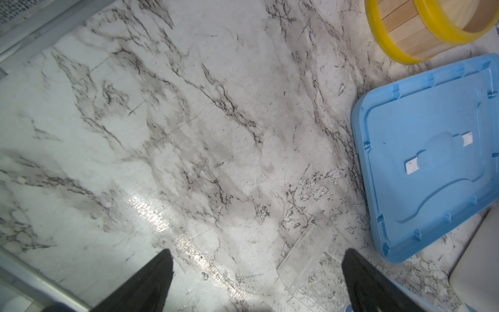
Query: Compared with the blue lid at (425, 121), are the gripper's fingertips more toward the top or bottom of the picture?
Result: The gripper's fingertips are nearer the bottom of the picture than the blue lid at (425, 121).
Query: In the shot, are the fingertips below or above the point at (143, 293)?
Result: The fingertips appear above the point at (143, 293) in the shot.
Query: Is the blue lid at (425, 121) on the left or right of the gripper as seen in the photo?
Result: I'm going with right.
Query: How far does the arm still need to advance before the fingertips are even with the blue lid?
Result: 206 millimetres in the pointing direction.
